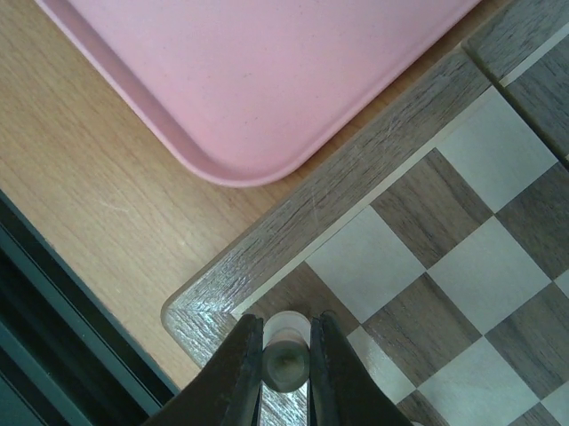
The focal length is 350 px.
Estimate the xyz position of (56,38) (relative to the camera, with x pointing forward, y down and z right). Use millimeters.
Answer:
(150, -76, -99)

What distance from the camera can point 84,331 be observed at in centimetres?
17.1

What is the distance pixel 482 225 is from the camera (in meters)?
0.12

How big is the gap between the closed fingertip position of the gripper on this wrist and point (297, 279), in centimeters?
3.0

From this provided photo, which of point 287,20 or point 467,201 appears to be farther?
point 287,20

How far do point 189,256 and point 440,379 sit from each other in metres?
0.11

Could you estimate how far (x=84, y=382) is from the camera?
16.8 centimetres

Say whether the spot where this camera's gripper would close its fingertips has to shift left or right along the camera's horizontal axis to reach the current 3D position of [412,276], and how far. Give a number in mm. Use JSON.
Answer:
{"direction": "right", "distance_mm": 44}

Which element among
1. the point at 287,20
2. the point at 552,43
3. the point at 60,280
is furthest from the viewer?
the point at 60,280

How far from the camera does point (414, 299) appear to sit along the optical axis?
4.79 inches

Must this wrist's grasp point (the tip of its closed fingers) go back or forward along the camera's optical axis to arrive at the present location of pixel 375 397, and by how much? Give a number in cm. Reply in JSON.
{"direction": "back", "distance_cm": 4.1}

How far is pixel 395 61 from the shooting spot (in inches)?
5.42

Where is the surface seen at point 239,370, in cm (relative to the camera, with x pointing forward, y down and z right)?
(6.1, 2.8, -0.8)

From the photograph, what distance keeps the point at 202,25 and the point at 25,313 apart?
0.16 meters

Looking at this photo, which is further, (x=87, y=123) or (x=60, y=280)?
(x=60, y=280)

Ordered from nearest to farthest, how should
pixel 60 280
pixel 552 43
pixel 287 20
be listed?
pixel 552 43 < pixel 287 20 < pixel 60 280

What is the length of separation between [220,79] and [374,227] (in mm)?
87

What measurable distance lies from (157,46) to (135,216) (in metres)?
0.07

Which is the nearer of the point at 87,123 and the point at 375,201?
the point at 375,201

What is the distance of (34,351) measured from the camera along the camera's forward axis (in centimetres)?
16.0

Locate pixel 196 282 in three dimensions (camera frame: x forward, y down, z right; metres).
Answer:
(0.126, 0.026, -0.032)

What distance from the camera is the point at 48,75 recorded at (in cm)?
15.1

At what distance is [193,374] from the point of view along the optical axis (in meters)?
0.15

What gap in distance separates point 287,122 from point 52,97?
0.343 ft

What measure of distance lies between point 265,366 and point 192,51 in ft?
0.41

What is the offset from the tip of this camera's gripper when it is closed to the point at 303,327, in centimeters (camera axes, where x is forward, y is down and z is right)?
(1.3, 0.2, 0.5)

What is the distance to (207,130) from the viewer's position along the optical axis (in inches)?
5.74
